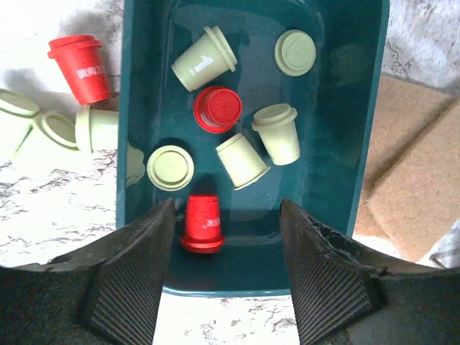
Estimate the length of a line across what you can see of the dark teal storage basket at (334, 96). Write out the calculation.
True span ≈ 16.3 cm
Edges: (119, 142), (367, 150)
Span in the image = √((367 − 119)² + (150 − 142)²) = 248 px
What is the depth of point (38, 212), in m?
0.23
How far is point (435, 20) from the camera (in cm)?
25.8
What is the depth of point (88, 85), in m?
0.20
